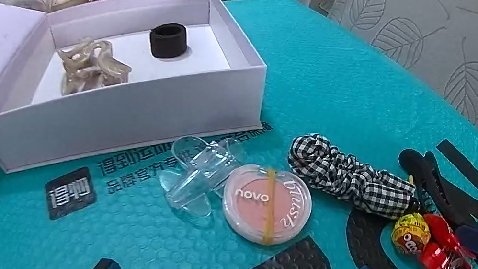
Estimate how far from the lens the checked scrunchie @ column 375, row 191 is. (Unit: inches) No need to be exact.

About 7 in from the camera.

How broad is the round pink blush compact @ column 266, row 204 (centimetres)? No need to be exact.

5 cm or so.

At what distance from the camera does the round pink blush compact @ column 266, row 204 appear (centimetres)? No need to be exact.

Depth: 17 cm.

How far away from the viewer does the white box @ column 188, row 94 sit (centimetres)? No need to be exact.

That's 19 cm.

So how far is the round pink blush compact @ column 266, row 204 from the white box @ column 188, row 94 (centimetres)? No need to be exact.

It comes to 9 cm.

